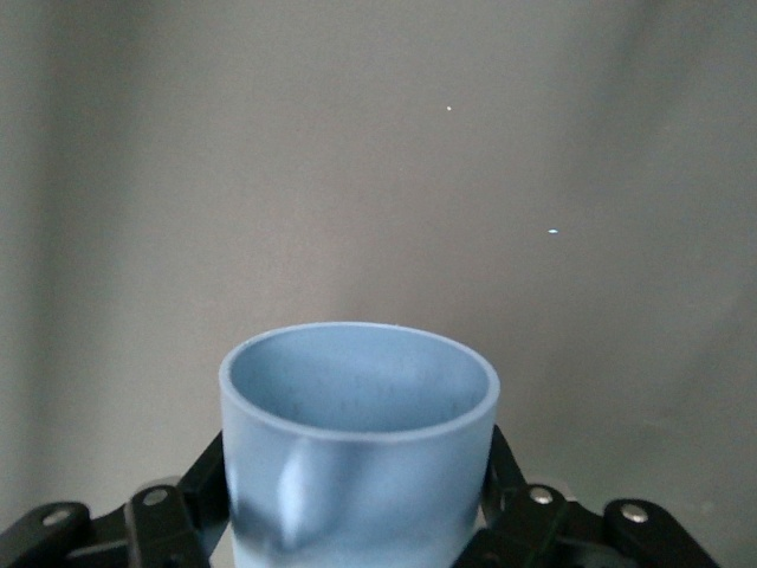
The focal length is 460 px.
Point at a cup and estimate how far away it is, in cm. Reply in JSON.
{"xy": [340, 434], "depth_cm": 10.7}
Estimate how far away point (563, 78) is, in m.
0.411
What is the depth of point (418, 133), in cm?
44.3
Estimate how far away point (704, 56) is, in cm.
39.1
